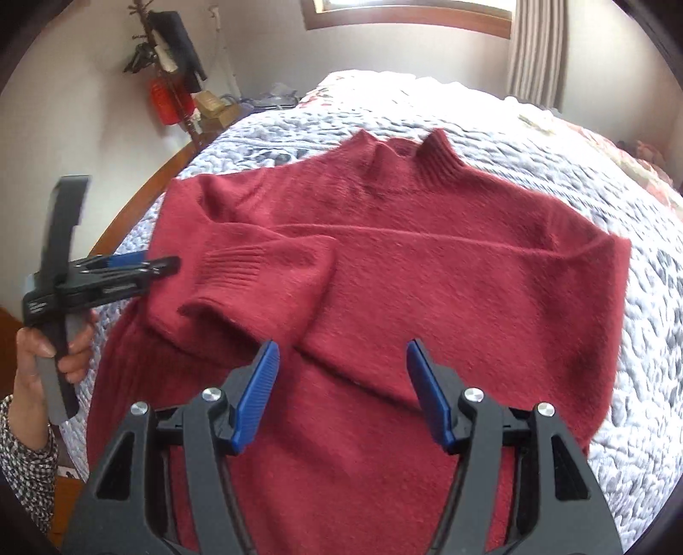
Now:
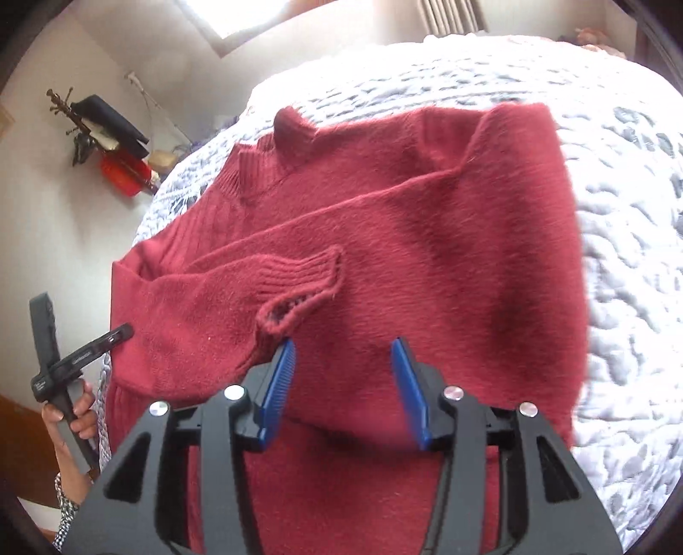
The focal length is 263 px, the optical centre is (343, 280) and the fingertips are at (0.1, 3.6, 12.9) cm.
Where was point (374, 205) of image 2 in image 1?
[510, 256]
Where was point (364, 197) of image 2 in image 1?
[503, 246]
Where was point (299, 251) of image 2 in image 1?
[441, 265]
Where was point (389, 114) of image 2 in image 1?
[522, 184]
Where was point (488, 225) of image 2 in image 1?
[582, 305]
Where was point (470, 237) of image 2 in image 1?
[569, 308]
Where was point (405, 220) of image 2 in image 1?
[530, 277]
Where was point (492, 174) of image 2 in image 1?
[595, 275]
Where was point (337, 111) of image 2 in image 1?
[475, 155]
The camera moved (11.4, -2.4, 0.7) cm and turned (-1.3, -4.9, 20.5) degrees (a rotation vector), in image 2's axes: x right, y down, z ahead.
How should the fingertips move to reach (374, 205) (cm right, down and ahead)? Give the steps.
In image 1: (510, 256)
Lens distortion: too large to triangulate
Depth by eye ≈ 15.6 cm
Right of the camera ≈ 1.9 cm
Down from the camera ≈ -4.6 cm
Offset = (right, down, depth) − fingertips = (1.9, -4.6, 15.6) − (0.1, 3.6, 12.9) = (1.8, -8.2, 2.7) cm
Is that point where the fingertips would close? no
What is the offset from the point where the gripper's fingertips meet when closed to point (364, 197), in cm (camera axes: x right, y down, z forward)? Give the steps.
In image 1: (503, 246)
Lens distortion: too large to triangulate
Depth by eye ≈ 16.1 cm
Right of the camera ≈ 1.4 cm
Down from the camera ≈ -5.3 cm
Offset = (right, down, depth) − fingertips = (1.4, -5.3, 16.1) − (0.1, 3.6, 12.9) = (1.3, -8.9, 3.2) cm
Is that point where the fingertips would close? no
